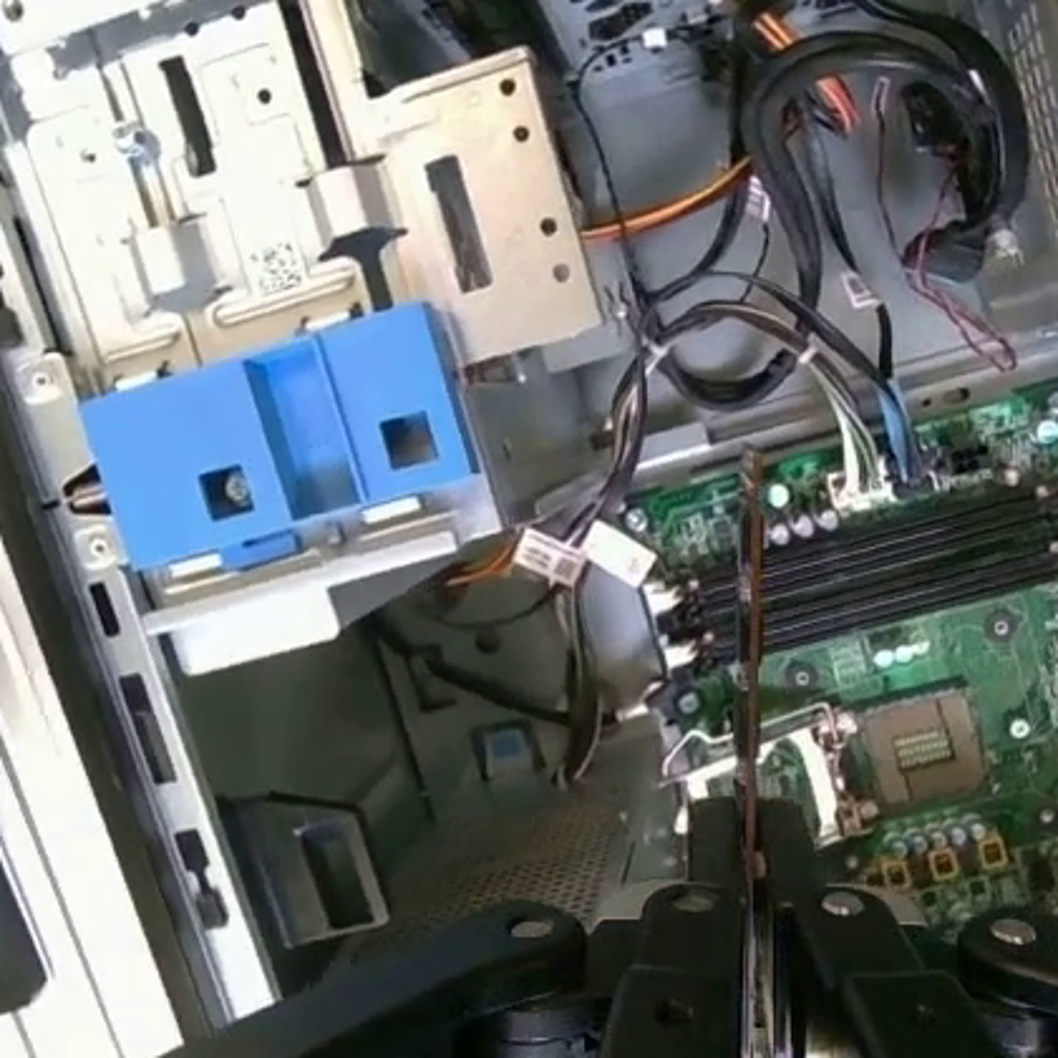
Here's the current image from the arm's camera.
the blue plastic holder located at (233, 457) distance from viewpoint: 21.4 cm.
width of the blue plastic holder located at (233, 457): 4.0 cm.
